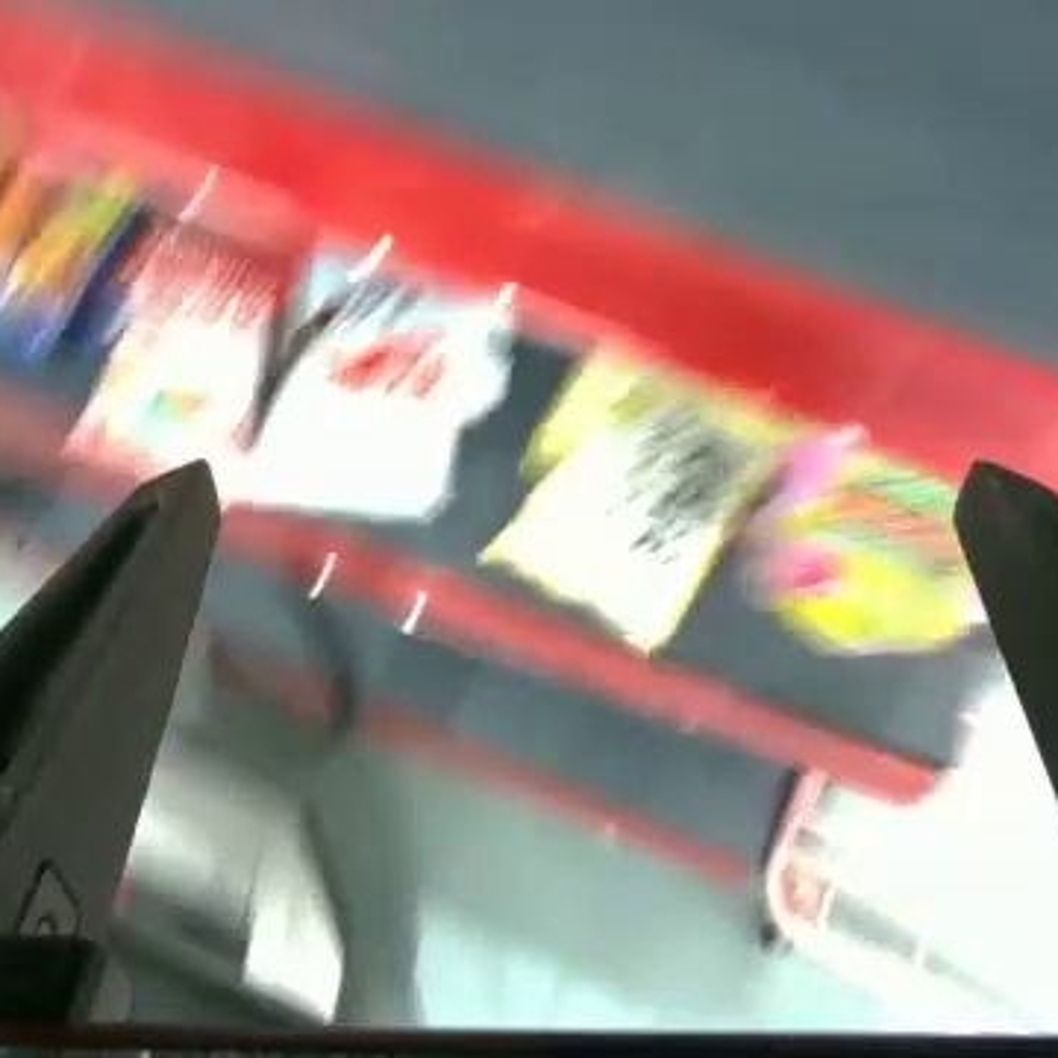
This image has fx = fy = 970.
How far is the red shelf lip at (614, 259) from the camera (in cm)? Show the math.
Real size ~ 3.4 cm
Edges: (591, 324), (633, 211)
Apparent size = sqrt((633 - 591)**2 + (324 - 211)**2) = 121 px
Depth = focal length * real size / apparent size = 970 * 3.4 / 121 = 27.3 cm
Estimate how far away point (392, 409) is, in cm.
67.4
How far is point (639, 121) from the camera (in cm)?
27.2
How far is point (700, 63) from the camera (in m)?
0.28
